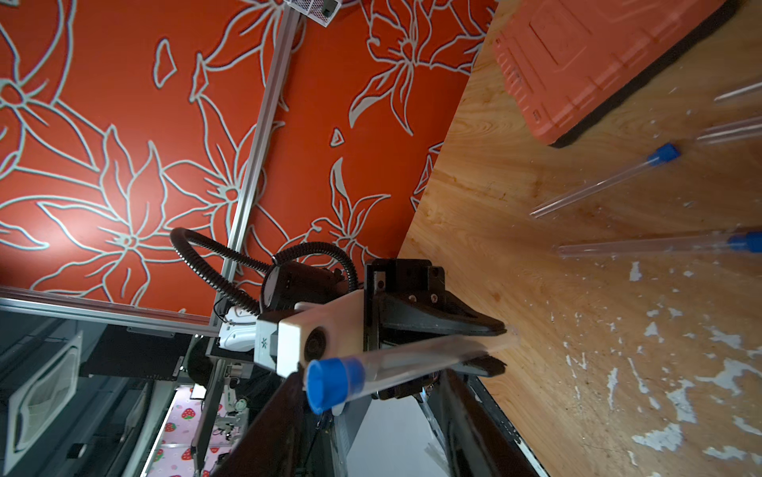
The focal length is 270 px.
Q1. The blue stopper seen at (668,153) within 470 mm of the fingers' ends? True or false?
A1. True.

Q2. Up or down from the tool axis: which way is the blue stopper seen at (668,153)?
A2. Up.

